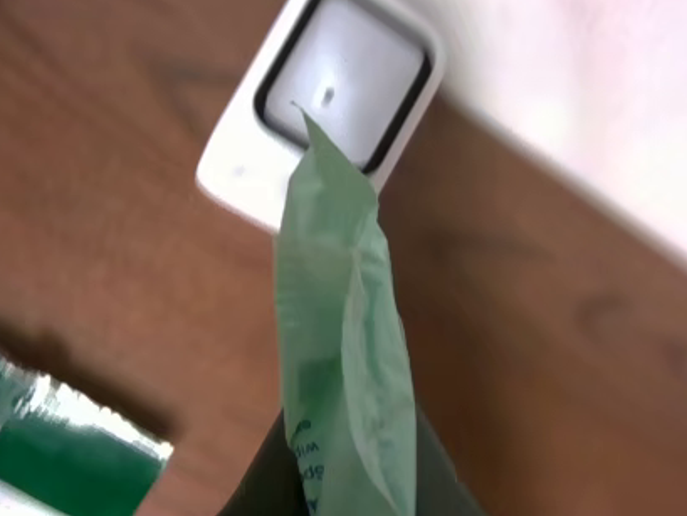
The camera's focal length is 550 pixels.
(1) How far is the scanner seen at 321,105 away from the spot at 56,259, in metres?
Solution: 0.16 m.
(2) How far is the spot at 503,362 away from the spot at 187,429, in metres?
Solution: 0.21 m.
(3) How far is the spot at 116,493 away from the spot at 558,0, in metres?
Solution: 0.33 m.
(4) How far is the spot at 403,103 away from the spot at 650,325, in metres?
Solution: 0.29 m.
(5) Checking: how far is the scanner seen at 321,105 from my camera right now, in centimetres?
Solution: 27 cm.
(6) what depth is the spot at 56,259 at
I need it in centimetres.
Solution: 28 cm.
